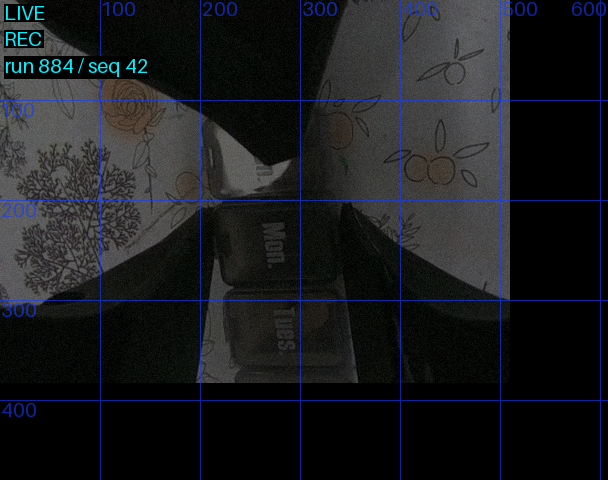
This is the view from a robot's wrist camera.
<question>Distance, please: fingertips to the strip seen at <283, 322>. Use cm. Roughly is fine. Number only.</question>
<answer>3</answer>
